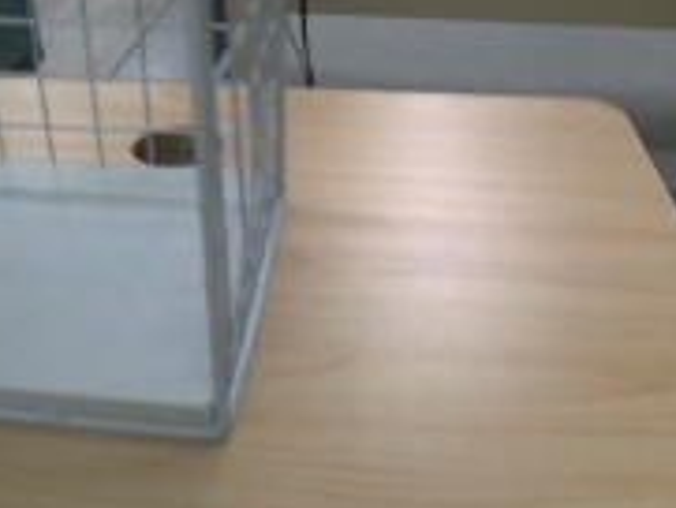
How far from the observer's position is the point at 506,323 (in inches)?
12.64

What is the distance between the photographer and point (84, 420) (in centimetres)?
26.6

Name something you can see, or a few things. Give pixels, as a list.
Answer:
- white wire-mesh two-tier rack (225, 155)

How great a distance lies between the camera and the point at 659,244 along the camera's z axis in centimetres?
36.7

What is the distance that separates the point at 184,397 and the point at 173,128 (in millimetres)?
220

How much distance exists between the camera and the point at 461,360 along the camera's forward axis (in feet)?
0.993

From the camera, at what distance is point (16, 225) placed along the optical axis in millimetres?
347

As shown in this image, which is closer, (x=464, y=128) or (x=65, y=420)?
(x=65, y=420)

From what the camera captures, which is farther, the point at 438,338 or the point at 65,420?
the point at 438,338

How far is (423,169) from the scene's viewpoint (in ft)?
1.383

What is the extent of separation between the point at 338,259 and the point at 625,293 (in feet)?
0.387

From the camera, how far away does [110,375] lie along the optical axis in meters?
0.271

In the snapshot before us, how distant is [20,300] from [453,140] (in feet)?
0.811

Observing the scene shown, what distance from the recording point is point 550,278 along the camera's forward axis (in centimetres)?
34.5

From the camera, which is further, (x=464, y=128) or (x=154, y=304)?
(x=464, y=128)

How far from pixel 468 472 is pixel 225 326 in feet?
0.292

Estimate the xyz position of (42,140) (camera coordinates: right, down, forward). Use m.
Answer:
(-0.160, -0.062, 0.428)

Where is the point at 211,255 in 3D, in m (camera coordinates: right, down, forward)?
(-0.037, 0.001, 0.231)
